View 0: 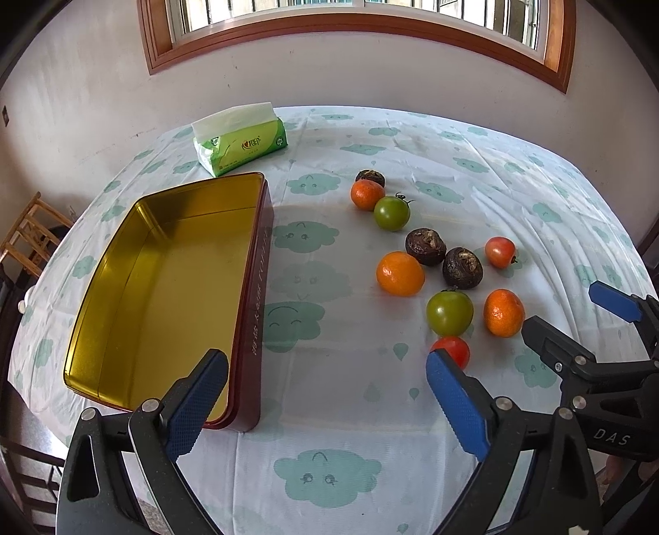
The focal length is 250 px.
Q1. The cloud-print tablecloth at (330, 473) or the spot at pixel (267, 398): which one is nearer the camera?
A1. the cloud-print tablecloth at (330, 473)

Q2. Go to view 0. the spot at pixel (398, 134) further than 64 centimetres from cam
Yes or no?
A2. no

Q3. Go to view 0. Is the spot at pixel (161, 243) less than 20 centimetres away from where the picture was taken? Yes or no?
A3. no

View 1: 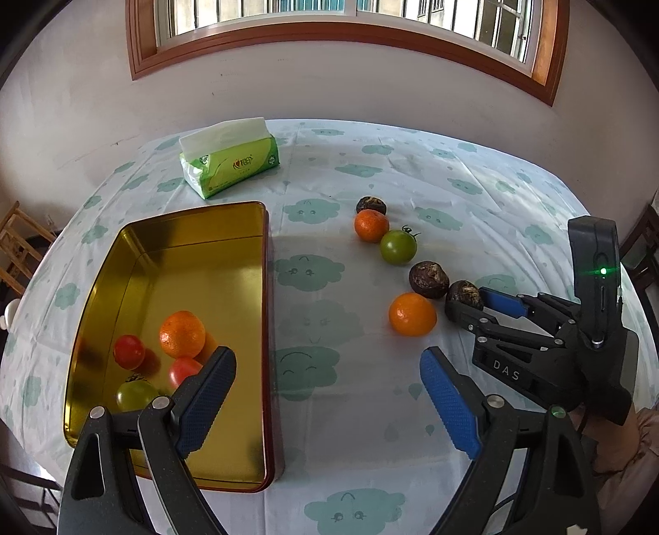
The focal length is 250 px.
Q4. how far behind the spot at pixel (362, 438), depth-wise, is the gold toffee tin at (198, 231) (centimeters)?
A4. 9.0 centimetres

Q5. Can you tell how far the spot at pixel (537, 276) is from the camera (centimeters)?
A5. 25.1 centimetres

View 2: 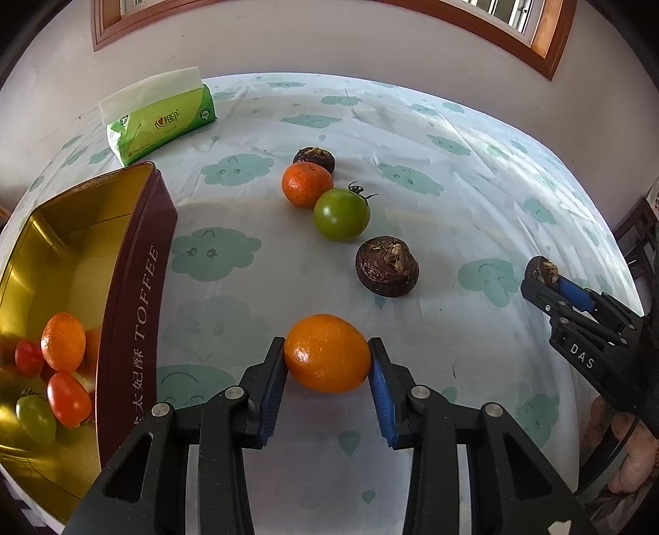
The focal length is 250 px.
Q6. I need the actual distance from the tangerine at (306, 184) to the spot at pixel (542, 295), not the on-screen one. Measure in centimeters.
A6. 19.8 centimetres

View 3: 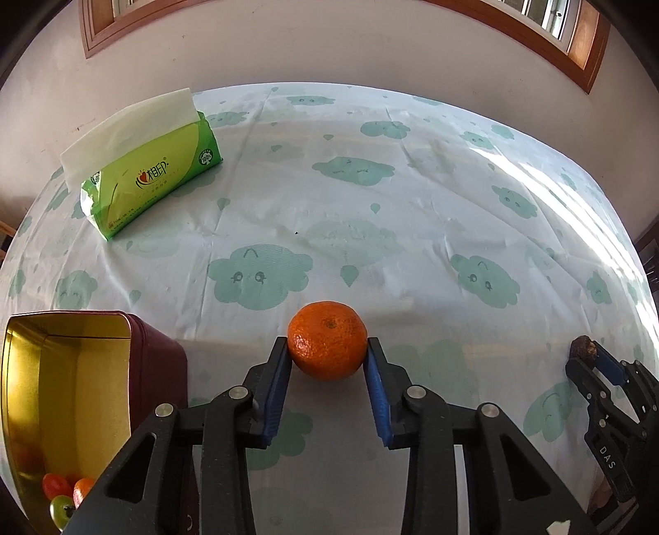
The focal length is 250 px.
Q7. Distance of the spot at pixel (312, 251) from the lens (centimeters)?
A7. 16.5 centimetres

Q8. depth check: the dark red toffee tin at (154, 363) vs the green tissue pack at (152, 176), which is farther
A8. the green tissue pack

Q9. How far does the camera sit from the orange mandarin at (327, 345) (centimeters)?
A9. 10.0 centimetres

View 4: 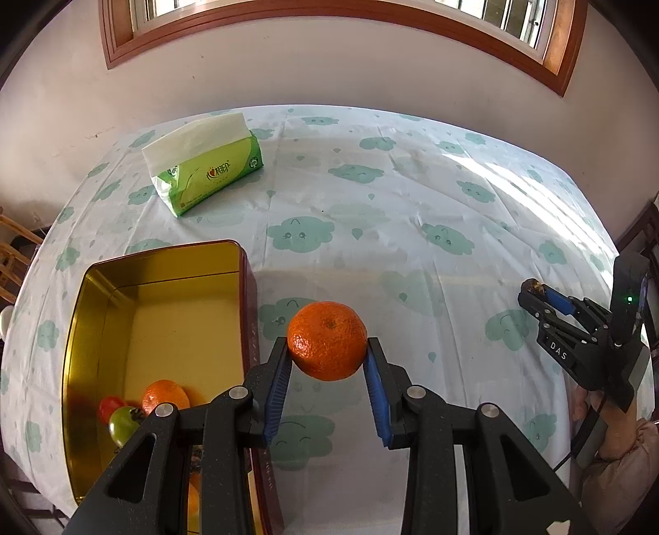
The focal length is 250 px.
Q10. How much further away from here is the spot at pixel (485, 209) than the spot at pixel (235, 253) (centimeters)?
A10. 10.6 centimetres

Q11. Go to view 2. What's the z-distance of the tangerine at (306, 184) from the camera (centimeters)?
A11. 16.5 centimetres

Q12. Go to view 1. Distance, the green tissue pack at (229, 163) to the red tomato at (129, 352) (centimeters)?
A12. 26.6 centimetres

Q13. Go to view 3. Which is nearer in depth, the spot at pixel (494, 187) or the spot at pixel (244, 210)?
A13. the spot at pixel (244, 210)

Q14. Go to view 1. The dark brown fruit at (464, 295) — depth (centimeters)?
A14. 20.3 centimetres

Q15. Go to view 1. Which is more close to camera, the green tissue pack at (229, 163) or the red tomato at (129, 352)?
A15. the red tomato

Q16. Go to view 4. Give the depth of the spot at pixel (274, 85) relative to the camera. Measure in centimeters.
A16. 55.5 centimetres

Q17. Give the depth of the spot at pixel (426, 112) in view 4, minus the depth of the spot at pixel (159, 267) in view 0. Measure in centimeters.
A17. 37.5 centimetres

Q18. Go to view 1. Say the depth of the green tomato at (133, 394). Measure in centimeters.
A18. 13.0 centimetres

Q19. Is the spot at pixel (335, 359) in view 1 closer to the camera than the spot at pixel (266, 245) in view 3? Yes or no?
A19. no

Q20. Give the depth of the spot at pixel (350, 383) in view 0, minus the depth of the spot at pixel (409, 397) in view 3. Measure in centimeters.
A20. 9.8 centimetres

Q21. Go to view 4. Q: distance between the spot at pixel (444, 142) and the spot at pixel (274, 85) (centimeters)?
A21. 50.4 centimetres

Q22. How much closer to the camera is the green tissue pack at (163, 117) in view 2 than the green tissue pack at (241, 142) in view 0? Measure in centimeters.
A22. 12.2 centimetres

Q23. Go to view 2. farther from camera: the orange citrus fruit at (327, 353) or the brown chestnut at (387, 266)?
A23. the brown chestnut

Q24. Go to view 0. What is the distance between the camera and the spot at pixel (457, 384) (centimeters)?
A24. 7.9 centimetres

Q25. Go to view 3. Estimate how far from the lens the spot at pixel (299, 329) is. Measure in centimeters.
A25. 10.4 centimetres

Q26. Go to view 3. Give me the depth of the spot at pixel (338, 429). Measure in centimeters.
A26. 11.5 centimetres

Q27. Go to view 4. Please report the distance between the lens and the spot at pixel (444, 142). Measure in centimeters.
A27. 39.5 centimetres

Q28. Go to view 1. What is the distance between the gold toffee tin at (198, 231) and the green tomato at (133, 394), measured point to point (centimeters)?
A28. 17.8 centimetres

